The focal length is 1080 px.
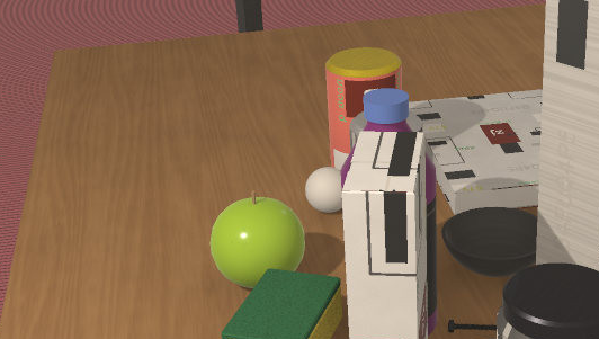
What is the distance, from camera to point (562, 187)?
2.293ft

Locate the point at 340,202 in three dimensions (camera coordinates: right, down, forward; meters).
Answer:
(0.035, 0.028, 0.924)

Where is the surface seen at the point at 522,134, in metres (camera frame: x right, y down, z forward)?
(0.211, -0.033, 1.011)

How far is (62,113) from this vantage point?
119.1 cm

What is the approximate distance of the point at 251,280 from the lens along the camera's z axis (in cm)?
81.0

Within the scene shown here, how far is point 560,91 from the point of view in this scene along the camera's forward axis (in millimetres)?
675

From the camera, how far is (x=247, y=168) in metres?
1.034

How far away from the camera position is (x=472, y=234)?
86.4 cm

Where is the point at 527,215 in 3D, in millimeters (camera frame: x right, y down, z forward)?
(182, 37, 854)

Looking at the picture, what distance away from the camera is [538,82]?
118.8 cm

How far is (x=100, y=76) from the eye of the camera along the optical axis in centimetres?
129.1

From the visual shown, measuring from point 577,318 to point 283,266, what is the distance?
27.1 centimetres

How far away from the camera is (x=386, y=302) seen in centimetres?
61.4
